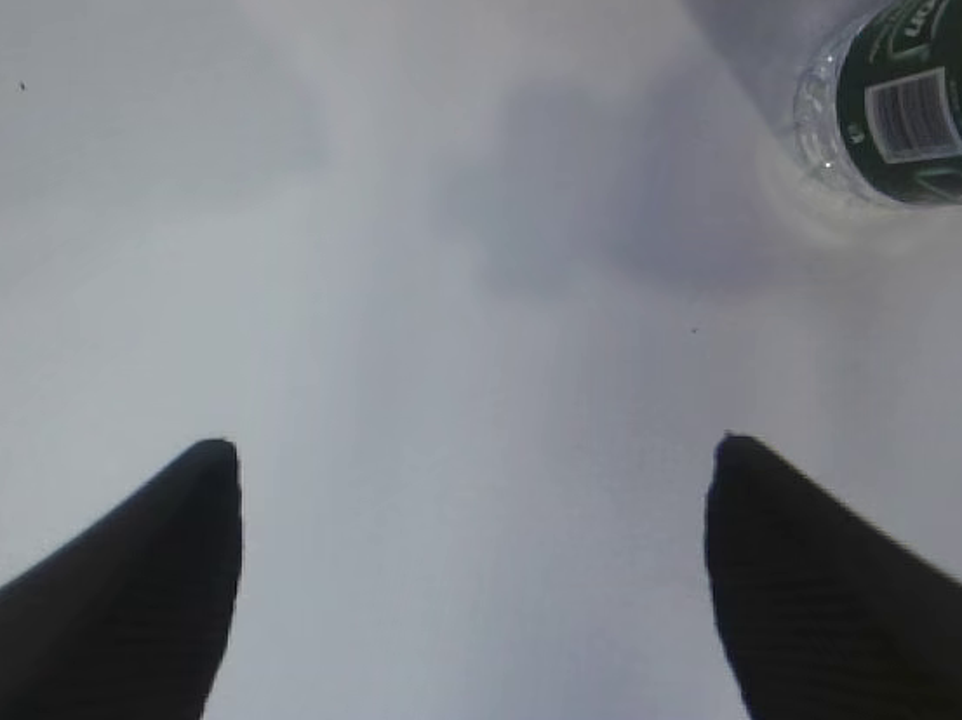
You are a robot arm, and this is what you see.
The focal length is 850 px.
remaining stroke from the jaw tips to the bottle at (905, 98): 11 cm
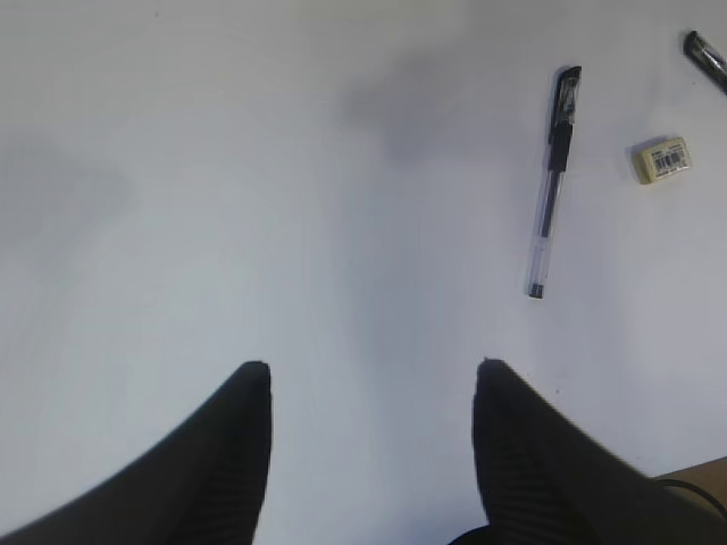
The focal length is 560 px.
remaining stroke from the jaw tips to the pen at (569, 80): 28 cm
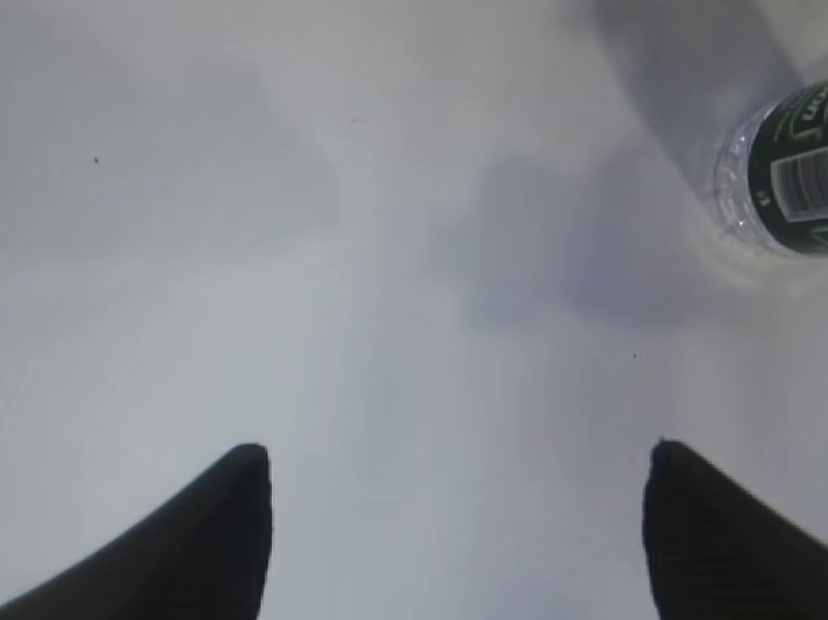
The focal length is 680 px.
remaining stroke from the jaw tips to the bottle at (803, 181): 11 cm
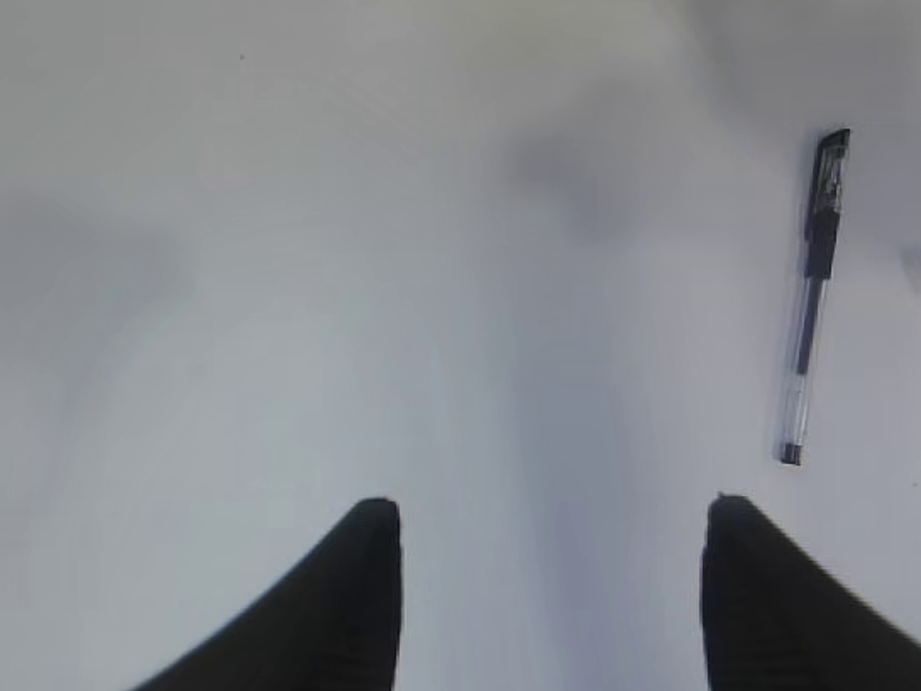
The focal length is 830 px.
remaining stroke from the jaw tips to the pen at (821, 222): 26 cm
